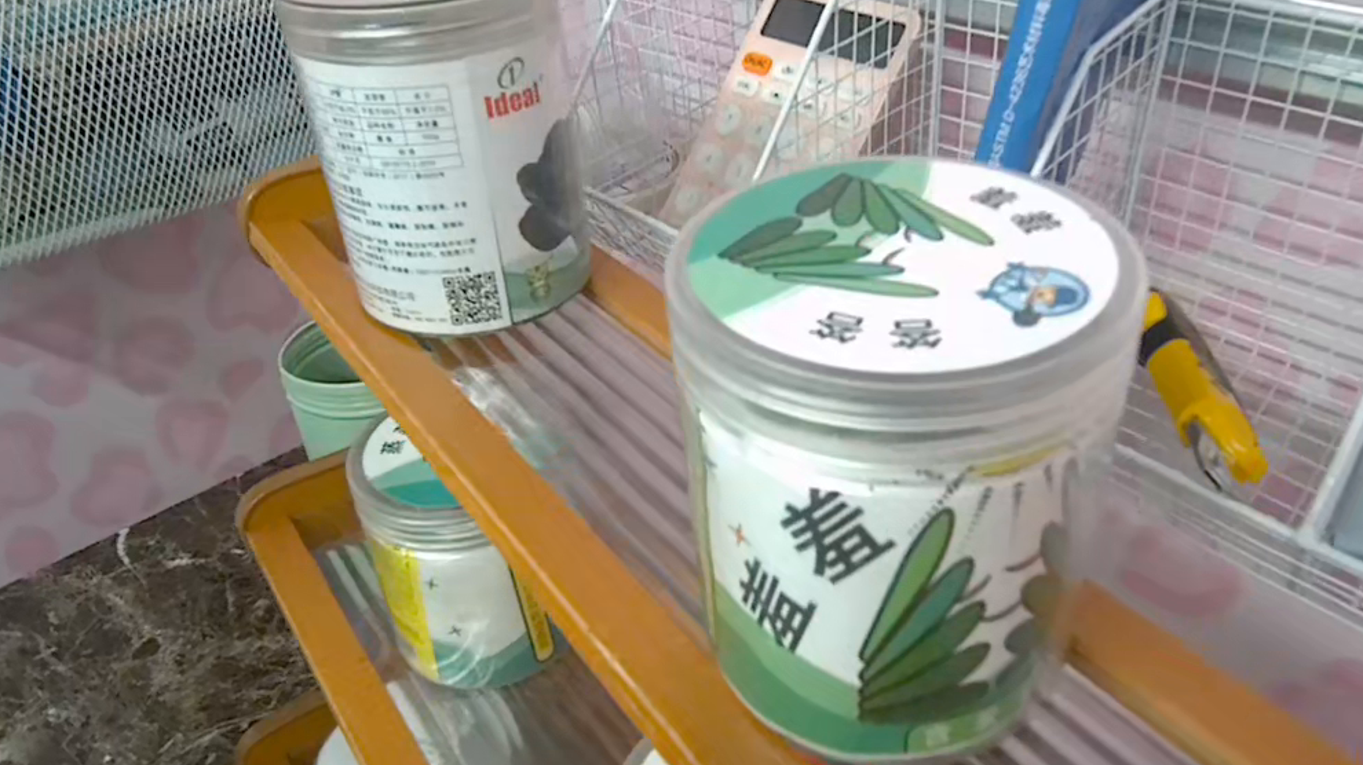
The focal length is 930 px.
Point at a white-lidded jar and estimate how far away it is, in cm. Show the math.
Location: (903, 307)
Endpoints: (694, 484), (1114, 431)
Size in the image = √((1114 - 694)² + (484 - 431)²) = 423 px
Actual size ≈ 7.3 cm
Distance = focal length · actual size / size in the image = 930 · 7.3 / 423 = 16.0 cm
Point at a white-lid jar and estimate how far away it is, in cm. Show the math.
Location: (472, 622)
Endpoints: (347, 469), (512, 681)
Size in the image = √((512 - 347)² + (681 - 469)²) = 269 px
Actual size ≈ 10.2 cm
Distance = focal length · actual size / size in the image = 930 · 10.2 / 269 = 35.3 cm
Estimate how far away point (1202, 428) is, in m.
0.28
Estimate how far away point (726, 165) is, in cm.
43.2
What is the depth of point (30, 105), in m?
0.53
